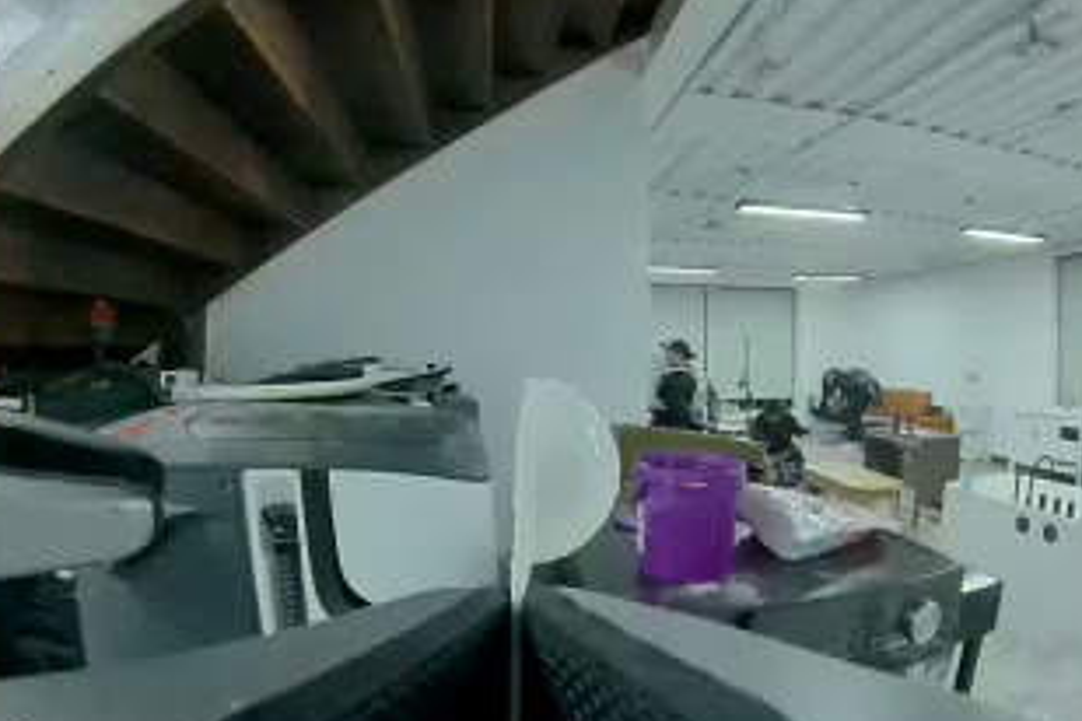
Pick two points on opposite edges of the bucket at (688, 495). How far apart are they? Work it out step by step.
Physical span ≈ 13.5 cm
Edges: (639, 518), (733, 518)
Apparent span = 733 − 639 = 94 px
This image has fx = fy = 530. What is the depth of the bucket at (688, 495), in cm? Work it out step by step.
Depth = focal length × physical span / apparent span = 530 × 13.5 / 94 = 76.1 cm
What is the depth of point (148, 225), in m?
1.30
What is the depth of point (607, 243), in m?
2.14
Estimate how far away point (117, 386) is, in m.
1.28
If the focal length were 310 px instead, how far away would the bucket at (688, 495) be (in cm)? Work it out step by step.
Depth = focal length × physical span / apparent span = 310 × 13.5 / 94 = 44.5 cm
